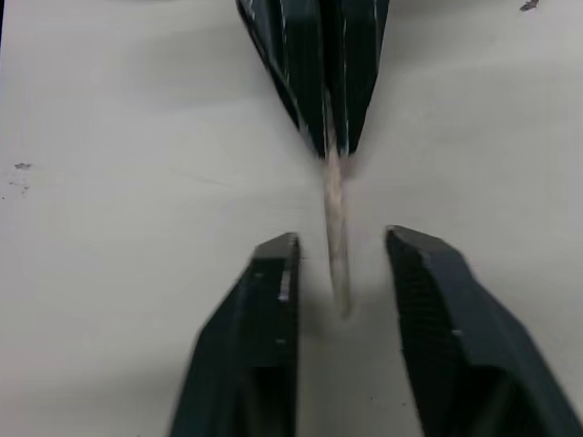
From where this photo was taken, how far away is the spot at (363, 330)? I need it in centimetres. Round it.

Approx. 9cm

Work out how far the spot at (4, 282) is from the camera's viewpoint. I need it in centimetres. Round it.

Approx. 11cm

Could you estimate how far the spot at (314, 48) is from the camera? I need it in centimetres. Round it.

Approx. 9cm

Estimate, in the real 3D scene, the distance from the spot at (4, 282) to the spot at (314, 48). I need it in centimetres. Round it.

Approx. 10cm

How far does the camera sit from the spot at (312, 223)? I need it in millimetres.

Approx. 102mm

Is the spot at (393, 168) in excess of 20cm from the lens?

No

